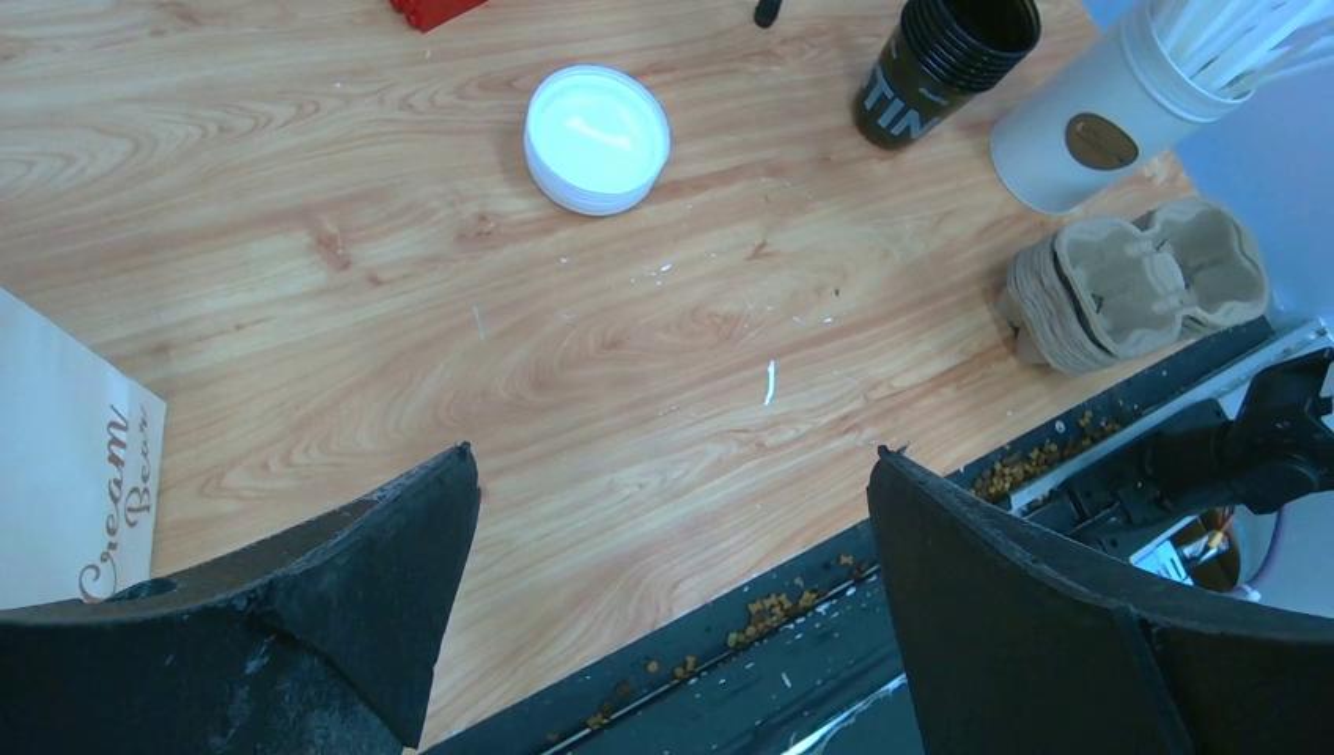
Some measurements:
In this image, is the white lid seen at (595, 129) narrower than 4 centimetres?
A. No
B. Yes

A.

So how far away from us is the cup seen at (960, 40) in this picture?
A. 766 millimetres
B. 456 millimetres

B.

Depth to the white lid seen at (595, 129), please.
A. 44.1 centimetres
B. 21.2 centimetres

A.

